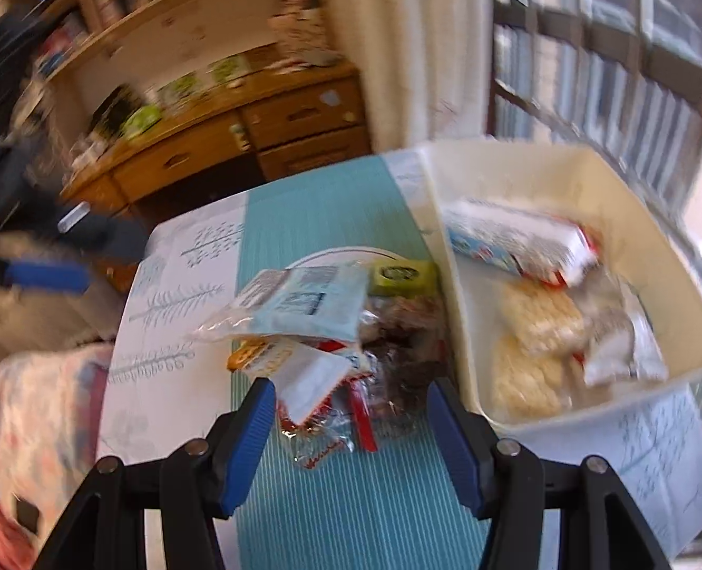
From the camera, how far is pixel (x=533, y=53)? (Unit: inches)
It's about 15.4 inches away.
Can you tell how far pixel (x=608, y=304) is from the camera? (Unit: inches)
I'd say 9.8 inches.
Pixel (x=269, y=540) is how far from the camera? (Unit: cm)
Estimated at 19.0 centimeters.
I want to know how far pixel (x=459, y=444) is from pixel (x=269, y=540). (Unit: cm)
It comes to 21.4 centimeters.
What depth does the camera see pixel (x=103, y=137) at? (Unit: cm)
That's 90.1 centimeters.
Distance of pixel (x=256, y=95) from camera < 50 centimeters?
No.
